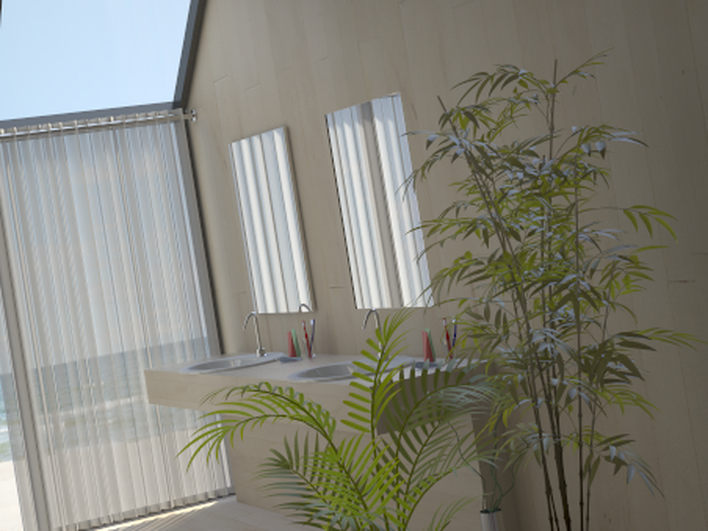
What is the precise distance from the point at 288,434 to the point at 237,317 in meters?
0.91

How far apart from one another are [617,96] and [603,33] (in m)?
0.20

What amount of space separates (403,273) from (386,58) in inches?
34.5

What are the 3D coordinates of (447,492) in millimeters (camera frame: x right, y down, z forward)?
(353, 871, 5411)

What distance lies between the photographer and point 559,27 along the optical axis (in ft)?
15.0

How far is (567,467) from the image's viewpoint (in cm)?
493

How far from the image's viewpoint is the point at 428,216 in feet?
18.0

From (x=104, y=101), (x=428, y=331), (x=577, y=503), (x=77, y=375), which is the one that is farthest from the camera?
(x=104, y=101)

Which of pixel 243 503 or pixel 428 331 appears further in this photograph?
pixel 243 503

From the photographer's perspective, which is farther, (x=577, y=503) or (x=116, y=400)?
(x=116, y=400)

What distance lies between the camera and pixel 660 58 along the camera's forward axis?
165 inches

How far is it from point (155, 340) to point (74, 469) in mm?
779

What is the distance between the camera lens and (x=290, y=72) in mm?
6315

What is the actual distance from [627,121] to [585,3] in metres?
0.41

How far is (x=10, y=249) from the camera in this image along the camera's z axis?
6.91m

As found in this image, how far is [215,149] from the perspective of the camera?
720cm

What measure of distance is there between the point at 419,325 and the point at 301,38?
144 cm

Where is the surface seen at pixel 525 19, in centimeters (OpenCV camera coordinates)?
(58, -83, 473)

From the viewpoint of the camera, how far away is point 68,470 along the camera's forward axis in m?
6.95

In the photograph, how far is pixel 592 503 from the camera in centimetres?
484

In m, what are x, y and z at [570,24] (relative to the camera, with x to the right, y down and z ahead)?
(0.70, -0.78, 4.53)

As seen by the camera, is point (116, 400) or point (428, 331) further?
point (116, 400)

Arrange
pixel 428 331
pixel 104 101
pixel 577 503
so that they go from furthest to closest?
1. pixel 104 101
2. pixel 428 331
3. pixel 577 503
